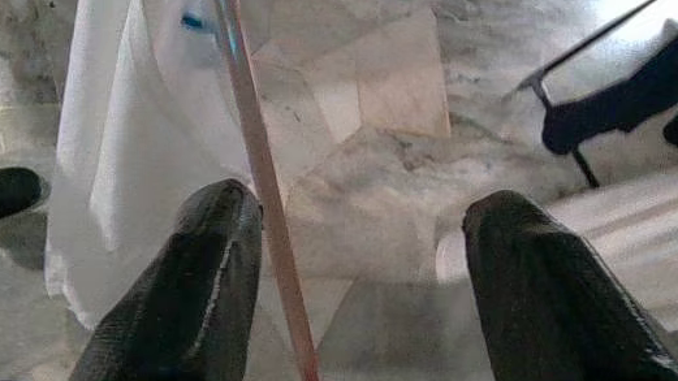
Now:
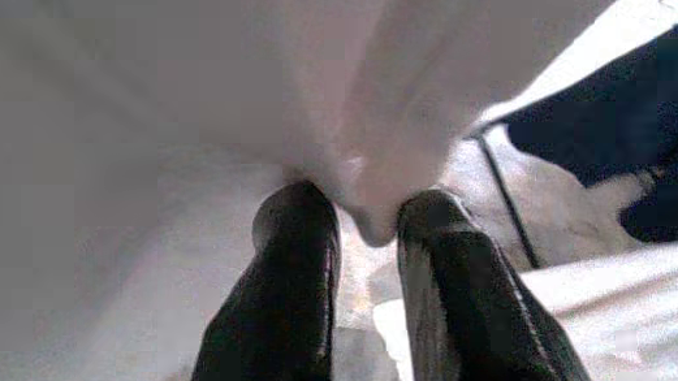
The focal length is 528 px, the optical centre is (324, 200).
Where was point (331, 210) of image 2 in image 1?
on the gripper
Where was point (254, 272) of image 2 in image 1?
on the gripper
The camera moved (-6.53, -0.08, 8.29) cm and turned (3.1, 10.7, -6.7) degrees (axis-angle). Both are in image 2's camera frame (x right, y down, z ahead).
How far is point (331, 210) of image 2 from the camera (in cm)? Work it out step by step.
Match in image 1: it moves with the camera, so can't triangulate
Estimated depth ~ 8.3 cm
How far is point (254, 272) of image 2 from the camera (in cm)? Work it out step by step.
Match in image 1: it moves with the camera, so can't triangulate
Estimated depth ~ 6.9 cm
